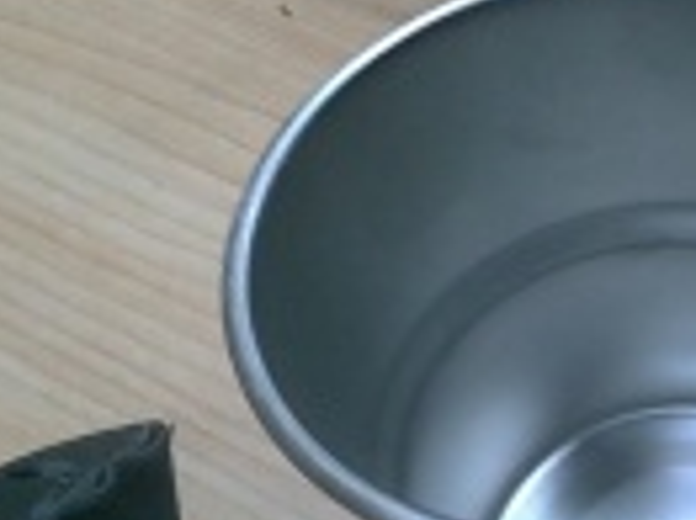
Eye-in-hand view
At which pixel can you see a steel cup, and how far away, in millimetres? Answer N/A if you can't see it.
(640, 321), 167 millimeters
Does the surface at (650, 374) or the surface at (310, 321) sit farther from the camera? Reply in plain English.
The surface at (650, 374) is deeper.
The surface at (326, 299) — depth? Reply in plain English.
It's about 138 millimeters away.
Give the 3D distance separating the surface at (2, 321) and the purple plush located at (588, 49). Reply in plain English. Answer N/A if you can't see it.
N/A
